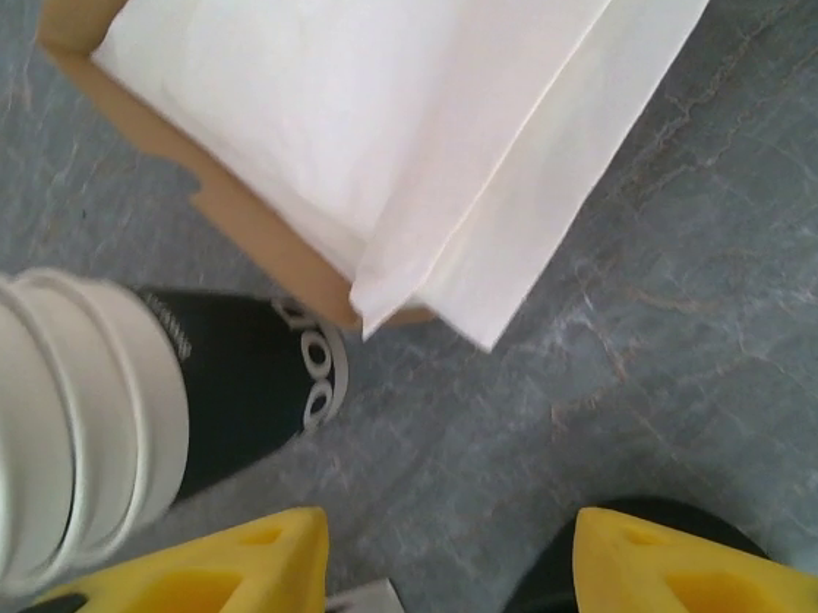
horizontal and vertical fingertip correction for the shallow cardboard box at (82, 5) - 0.163 m left; 0.089 m up
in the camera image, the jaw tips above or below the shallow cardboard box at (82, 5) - below
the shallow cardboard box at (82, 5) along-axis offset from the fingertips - 0.218 m
